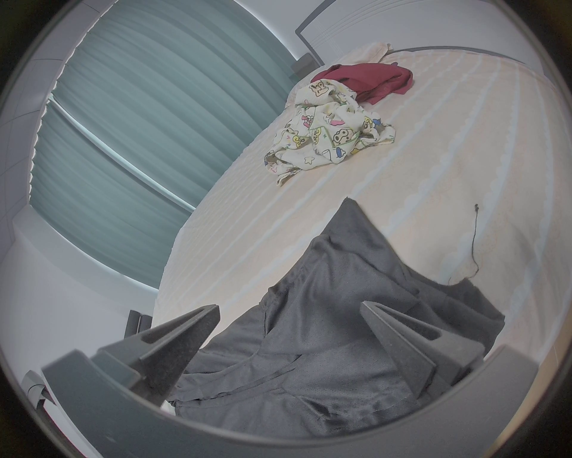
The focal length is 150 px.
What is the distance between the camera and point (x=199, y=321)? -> 6.7 centimetres
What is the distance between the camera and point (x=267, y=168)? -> 37.8 centimetres
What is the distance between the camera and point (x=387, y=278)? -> 11.8 centimetres
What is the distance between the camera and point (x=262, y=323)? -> 18.9 centimetres
